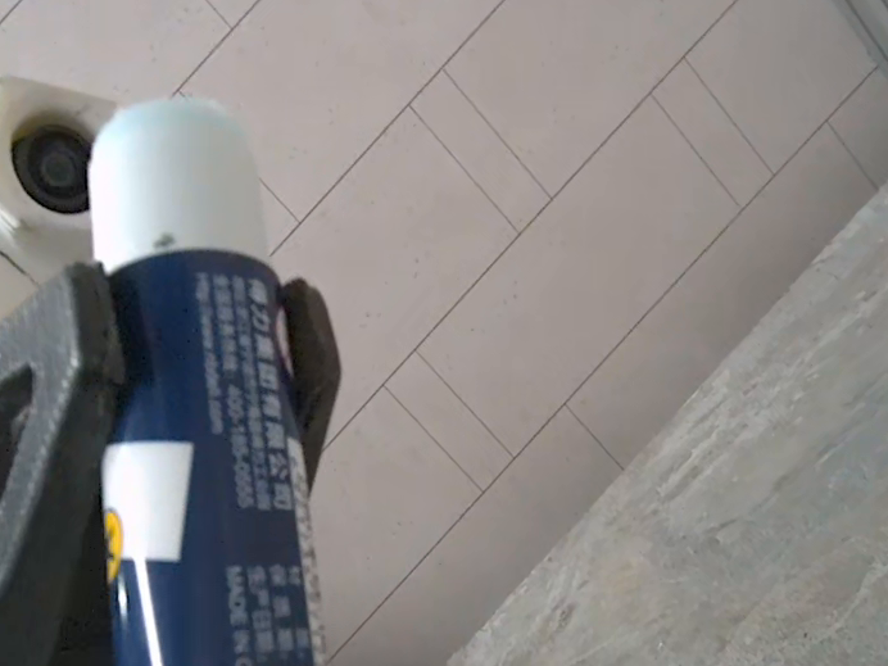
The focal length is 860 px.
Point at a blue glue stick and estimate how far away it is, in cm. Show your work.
Pixel: (212, 524)
Opposite edges: (108, 533), (309, 515)
Apparent size = √((309 − 108)² + (533 − 515)²) = 202 px
Real size ≈ 2.4 cm
Distance = focal length × real size ÷ apparent size = 860 × 2.4 ÷ 202 = 10.2 cm
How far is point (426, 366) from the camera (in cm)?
70.8
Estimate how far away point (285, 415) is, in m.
0.11
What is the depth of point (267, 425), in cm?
10.4
